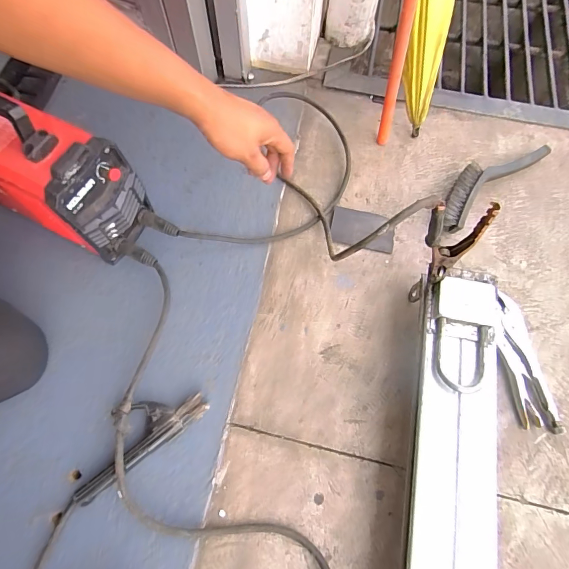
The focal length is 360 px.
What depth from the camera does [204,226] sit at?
65.6 cm

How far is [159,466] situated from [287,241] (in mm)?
396

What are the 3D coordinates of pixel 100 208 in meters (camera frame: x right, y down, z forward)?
(-0.263, -0.108, 0.518)

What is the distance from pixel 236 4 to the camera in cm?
64.8

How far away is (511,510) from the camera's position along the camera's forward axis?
489 mm

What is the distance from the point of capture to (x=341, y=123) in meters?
0.721

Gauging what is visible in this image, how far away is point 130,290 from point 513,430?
62.5cm

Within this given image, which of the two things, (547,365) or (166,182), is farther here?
(166,182)

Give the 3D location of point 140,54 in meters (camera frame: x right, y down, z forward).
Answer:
(-0.133, -0.212, 0.335)

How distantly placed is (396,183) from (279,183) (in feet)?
0.726

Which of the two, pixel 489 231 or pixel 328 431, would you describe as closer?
pixel 328 431

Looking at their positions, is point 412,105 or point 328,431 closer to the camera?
point 328,431

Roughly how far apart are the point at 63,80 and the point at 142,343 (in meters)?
0.589

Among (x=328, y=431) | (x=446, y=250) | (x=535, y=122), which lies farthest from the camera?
(x=535, y=122)

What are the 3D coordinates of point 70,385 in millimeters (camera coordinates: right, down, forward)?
(-320, 151, 543)

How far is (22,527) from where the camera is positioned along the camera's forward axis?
474mm

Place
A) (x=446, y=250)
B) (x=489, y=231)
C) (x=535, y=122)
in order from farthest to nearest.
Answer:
(x=535, y=122)
(x=489, y=231)
(x=446, y=250)

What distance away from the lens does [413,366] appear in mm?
545

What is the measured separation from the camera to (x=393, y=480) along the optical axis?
502 millimetres

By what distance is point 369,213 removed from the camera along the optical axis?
0.643m

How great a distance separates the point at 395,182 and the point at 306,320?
0.320 metres

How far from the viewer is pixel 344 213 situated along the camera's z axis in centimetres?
65.3

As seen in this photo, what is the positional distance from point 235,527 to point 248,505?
31 millimetres
